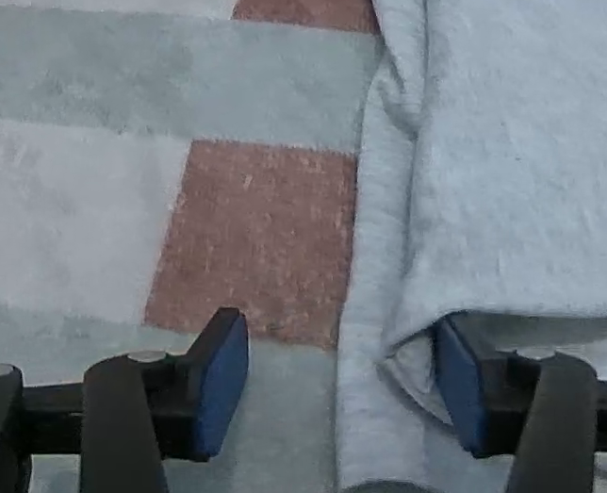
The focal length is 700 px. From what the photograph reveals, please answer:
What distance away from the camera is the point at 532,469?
74 millimetres

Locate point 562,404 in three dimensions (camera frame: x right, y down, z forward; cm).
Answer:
(3.5, 2.2, 9.0)

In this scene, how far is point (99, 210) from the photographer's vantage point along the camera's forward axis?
0.698 ft

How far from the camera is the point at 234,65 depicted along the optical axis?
0.249m

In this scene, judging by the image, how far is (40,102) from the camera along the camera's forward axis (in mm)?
235

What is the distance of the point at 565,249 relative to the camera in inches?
7.32

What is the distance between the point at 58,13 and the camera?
260 mm

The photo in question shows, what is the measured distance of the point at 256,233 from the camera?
0.683ft

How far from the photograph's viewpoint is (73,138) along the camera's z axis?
0.227 meters

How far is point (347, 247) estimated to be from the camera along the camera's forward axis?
206mm

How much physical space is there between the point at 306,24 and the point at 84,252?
125 mm

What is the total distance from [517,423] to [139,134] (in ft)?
0.542

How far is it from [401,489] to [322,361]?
42 mm

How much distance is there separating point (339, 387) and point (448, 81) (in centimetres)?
10.7

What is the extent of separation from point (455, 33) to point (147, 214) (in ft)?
0.400

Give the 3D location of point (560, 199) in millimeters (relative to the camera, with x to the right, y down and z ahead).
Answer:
(75, -13, 198)

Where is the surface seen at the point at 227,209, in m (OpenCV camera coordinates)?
(-0.023, -0.011, 0.212)

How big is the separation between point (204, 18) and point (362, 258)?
0.407 ft
